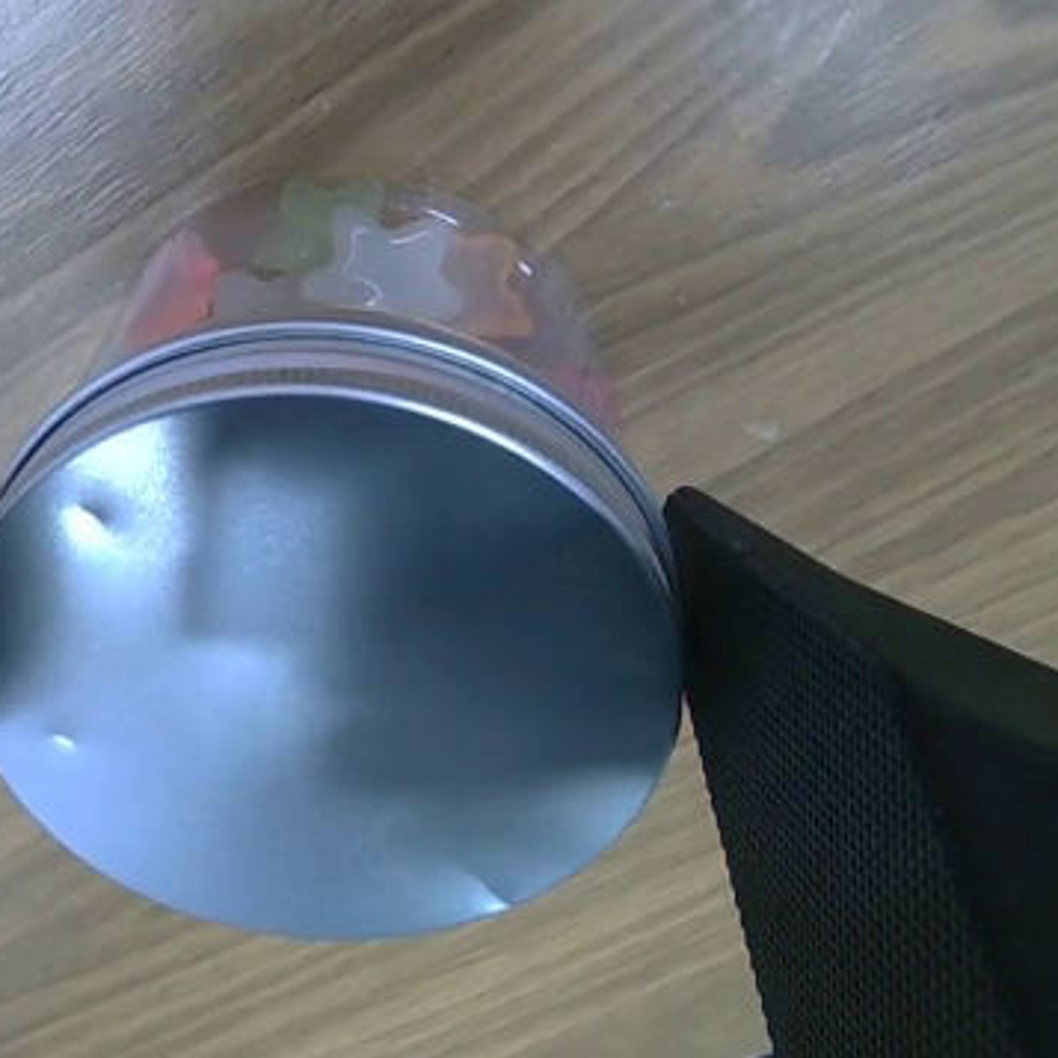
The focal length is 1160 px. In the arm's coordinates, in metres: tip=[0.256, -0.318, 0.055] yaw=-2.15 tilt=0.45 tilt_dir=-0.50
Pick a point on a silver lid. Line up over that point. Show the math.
Silver lid: pixel (324, 632)
Going straight down, the gripper lands at: (319, 513)
Error right in the picture ≈ 0.003 m
Error up in the picture ≈ 0.006 m (measured in the arm's xy plane; from this camera angle, the point appears below the landing spot)
Picture right, in the arm's axes = (cos(yaw), sin(yaw)) = (cos(-2.15), sin(-2.15)) = (-0.547, -0.837)
Picture up, in the arm's axes = (-sin(yaw), cos(yaw)) = (0.837, -0.547)
Move = error right · picture right + error up · picture up = 0.003 · (-0.547, -0.837) + 0.006 · (0.837, -0.547) = (0.003, -0.006) m
New position = tip + move = (0.256, -0.318) + (0.003, -0.006) = (0.259, -0.324) m
Length of the move = √(0.003² + (-0.006)²) = 0.007 m
Lined up to begin with (within 0.02 m)? 0.007 < 0.02, so yes
